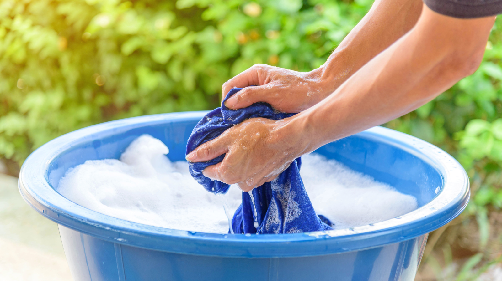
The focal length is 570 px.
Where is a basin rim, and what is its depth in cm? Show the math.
Pixel: (241, 243)
Edges: (21, 195), (461, 210)
Span in the image = √((461 - 21)² + (210 - 195)²) = 440 px
True span ≈ 56.3 cm
Distance from the camera = focal length · true span / span in the image = 570 · 56.3 / 440 = 72.9 cm
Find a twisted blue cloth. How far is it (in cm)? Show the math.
Pixel: (267, 196)
Edges: (207, 114), (297, 232)
Span in the image = √((297 - 207)² + (232 - 114)²) = 148 px
True span ≈ 23.8 cm
Distance from the camera = focal length · true span / span in the image = 570 · 23.8 / 148 = 91.7 cm
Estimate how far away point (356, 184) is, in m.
1.10
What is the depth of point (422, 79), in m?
0.67
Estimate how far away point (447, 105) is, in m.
1.42
